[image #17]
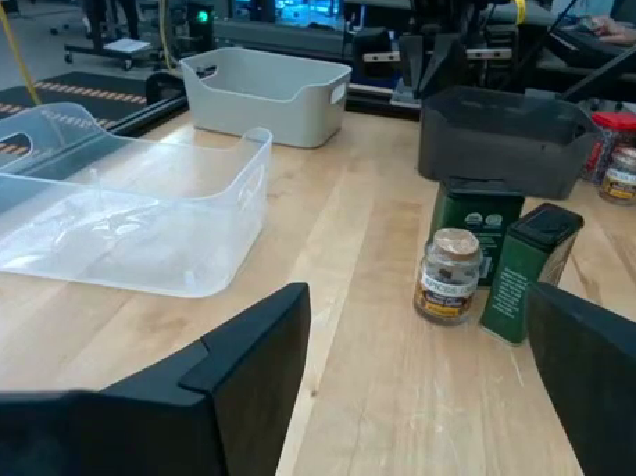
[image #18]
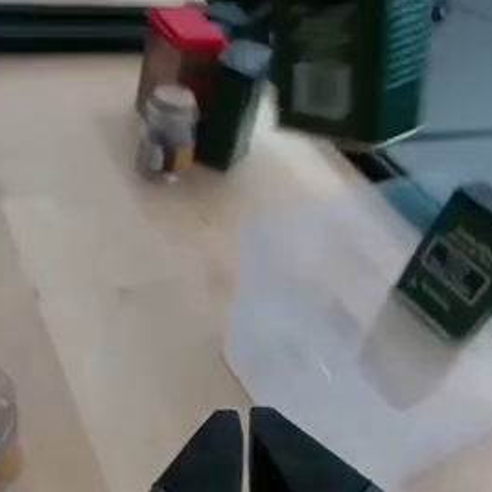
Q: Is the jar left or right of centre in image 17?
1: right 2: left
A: 1
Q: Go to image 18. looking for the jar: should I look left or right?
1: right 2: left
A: 2
